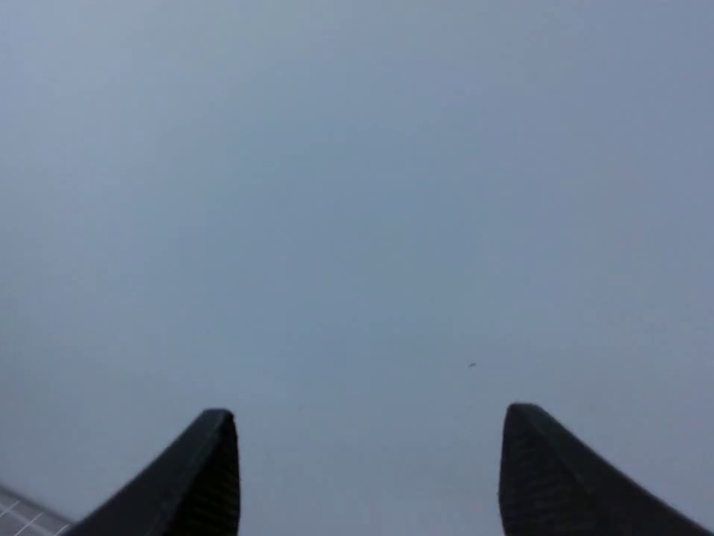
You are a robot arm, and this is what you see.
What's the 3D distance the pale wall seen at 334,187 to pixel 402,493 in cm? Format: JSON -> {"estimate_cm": 29.6}
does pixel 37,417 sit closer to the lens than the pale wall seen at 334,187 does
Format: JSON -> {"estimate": false}
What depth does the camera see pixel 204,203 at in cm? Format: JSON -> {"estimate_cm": 58.5}
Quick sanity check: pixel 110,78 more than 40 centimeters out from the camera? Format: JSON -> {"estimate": true}
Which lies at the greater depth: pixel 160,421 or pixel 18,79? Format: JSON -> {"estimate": "pixel 160,421"}
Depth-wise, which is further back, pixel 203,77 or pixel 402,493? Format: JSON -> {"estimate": "pixel 402,493"}
